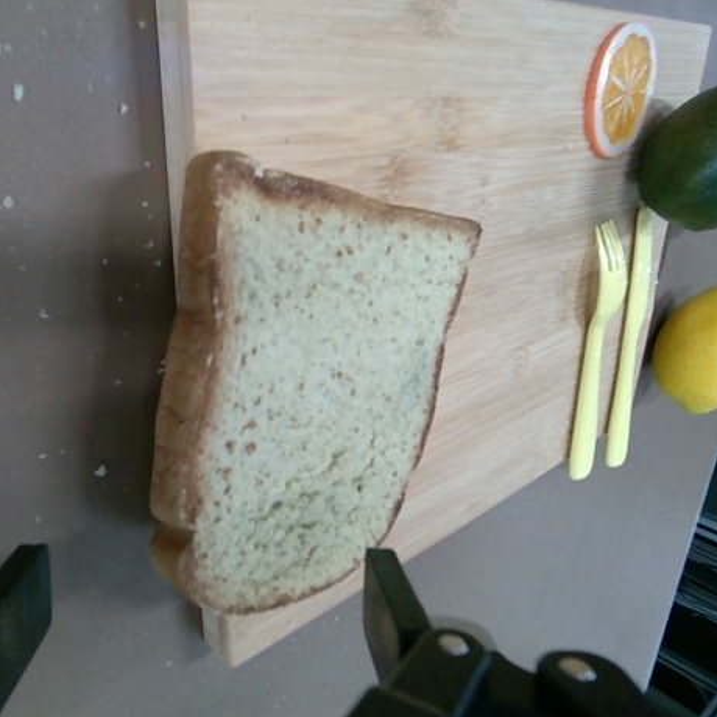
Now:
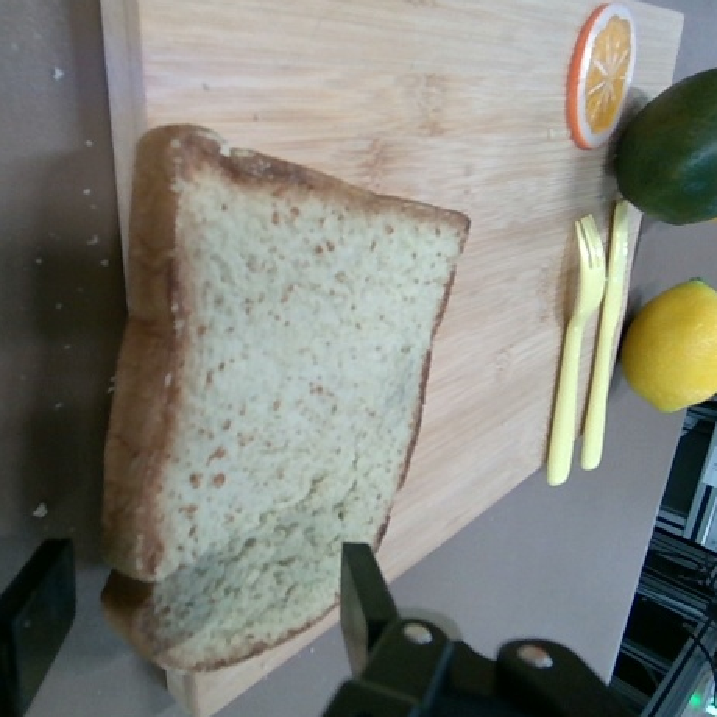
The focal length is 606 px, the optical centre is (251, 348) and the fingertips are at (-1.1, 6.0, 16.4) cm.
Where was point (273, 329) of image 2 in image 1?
[298, 321]
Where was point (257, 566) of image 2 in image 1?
[283, 526]
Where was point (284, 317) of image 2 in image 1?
[308, 310]
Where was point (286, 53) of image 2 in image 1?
[313, 86]
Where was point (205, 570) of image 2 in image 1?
[237, 525]
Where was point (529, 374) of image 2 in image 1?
[548, 371]
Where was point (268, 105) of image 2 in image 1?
[298, 130]
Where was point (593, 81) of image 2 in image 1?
[610, 96]
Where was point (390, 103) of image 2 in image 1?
[408, 124]
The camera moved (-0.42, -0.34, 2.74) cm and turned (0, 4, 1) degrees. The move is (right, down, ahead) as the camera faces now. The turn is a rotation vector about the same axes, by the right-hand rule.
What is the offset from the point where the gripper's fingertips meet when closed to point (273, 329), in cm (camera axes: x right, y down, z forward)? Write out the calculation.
Match in image 1: (298, 321)
Lens distortion: small
Corrected for the turn = (298, 321) rotated by (0, -4, -1) degrees = (255, 321)
Parallax in x = 255 - 273 = -18 px
Pixels from centre = 255 - 251 = 4 px
Depth = (focal length * move right - pixels from centre * move ahead) / parallax = (606 * (-0.42) - 4 * 2.74) / (-18) = (-254.52 - 10.96) / (-18) = -265.48 / (-18) = 14.7 cm
Right of the camera = (x - centre x) * depth / focal length = (273 - 251) * 14.7 / 606 = 0.5 cm
Down from the camera = (y - centre y) * depth / focal length = (329 - 348) * 14.7 / 606 = -0.5 cm
From the fingertips = (right, down, depth) - fingertips = (0.5, -0.5, 14.7) - (-1.1, 6.0, 16.4) = (1.6, -6.5, -1.7) cm
Between the fingers? no
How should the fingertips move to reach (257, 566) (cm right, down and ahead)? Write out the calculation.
Match in image 1: (283, 526)
Lens distortion: small
Corrected for the turn = (283, 526) rotated by (0, -4, -1) degrees = (244, 526)
Parallax in y = 526 - 566 = -40 px
Pixels from centre = 526 - 348 = 178 px
Depth = (focal length * move down - pixels from centre * move ahead) / parallax = (606 * (-0.34) - 178 * 2.74) / (-40) = (-206.04 - 487.72) / (-40) = -693.76 / (-40) = 17.3 cm
Right of the camera = (x - centre x) * depth / focal length = (257 - 251) * 17.3 / 606 = 0.2 cm
Down from the camera = (y - centre y) * depth / focal length = (566 - 348) * 17.3 / 606 = 6.2 cm
From the fingertips = (right, down, depth) - fingertips = (0.2, 6.2, 17.3) - (-1.1, 6.0, 16.4) = (1.3, 0.2, 0.9) cm
Between the fingers? maybe
